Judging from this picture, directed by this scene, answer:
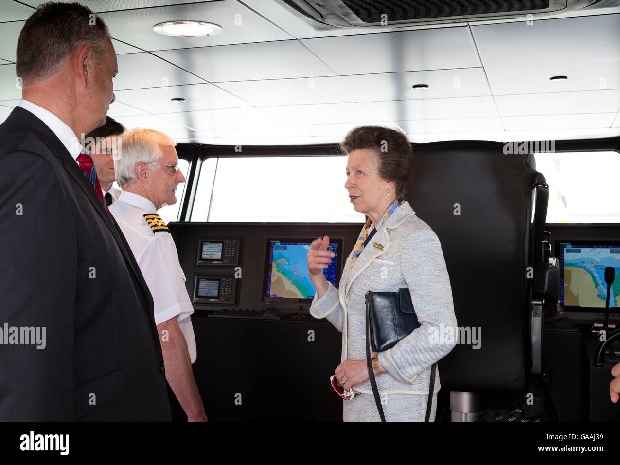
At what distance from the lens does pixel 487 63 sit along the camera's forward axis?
411 cm

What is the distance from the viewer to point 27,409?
1021 mm

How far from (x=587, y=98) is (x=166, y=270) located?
13.3 ft

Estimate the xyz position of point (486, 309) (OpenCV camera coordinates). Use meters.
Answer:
(0.59, 0.26, 2.02)

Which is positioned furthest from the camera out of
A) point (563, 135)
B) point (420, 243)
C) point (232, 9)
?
point (563, 135)

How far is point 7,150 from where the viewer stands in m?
1.08

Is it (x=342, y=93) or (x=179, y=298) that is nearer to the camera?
(x=179, y=298)

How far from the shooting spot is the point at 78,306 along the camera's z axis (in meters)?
1.14

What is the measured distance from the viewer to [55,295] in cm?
106

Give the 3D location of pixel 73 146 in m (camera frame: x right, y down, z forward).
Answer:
(-0.50, -0.18, 1.27)

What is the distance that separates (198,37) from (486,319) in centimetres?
267

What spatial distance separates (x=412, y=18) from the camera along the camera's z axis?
7.85 ft

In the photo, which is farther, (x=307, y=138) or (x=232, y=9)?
(x=307, y=138)

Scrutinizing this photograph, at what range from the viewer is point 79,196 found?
3.87 ft

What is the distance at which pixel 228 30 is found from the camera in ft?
12.1

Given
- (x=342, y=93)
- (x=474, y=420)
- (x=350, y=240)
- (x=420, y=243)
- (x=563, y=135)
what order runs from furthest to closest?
(x=563, y=135), (x=342, y=93), (x=350, y=240), (x=474, y=420), (x=420, y=243)

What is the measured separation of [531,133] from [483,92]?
1583 millimetres

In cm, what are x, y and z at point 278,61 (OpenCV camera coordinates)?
(-22, -121, 425)

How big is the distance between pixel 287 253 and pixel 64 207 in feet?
9.93

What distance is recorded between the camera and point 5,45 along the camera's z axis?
13.1ft

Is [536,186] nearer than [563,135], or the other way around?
[536,186]

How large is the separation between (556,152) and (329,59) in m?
3.14

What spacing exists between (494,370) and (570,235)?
2041 millimetres
